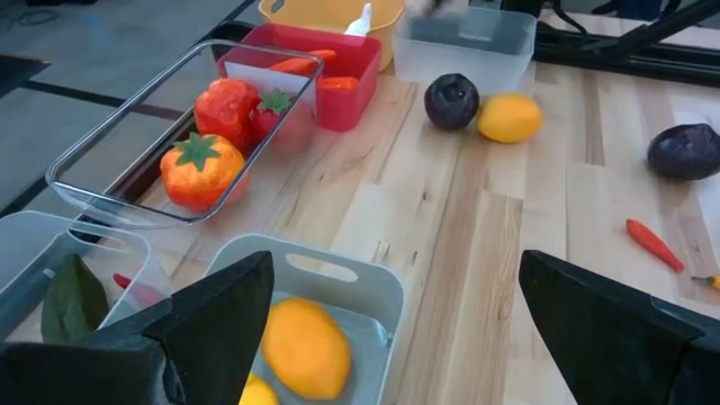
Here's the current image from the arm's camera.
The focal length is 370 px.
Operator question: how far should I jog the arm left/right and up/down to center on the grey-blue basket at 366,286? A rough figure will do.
Depth aside, aligning with the grey-blue basket at 366,286 needs a move of 1 cm to the left and 10 cm down.
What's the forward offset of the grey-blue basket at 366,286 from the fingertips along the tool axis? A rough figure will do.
In the gripper's forward direction, the gap from the tips to the grey-blue basket at 366,286 measures 14 cm.
